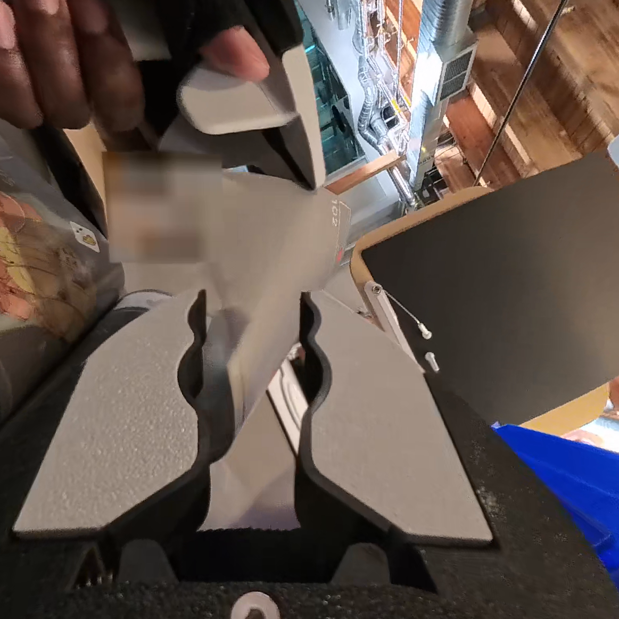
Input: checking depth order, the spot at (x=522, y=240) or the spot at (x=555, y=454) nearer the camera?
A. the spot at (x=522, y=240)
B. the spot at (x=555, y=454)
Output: B. the spot at (x=555, y=454)
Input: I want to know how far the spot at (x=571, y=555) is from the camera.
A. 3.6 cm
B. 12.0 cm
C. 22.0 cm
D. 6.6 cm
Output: D. 6.6 cm
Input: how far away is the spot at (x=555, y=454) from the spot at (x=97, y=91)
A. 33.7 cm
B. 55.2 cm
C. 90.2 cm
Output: A. 33.7 cm
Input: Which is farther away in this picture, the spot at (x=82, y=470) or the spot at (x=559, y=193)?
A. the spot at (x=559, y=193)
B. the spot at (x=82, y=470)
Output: A. the spot at (x=559, y=193)
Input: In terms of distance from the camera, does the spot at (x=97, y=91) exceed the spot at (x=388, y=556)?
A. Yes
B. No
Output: A. Yes
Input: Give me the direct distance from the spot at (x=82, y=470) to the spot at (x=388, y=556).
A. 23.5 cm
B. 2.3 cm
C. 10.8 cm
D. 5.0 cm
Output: D. 5.0 cm
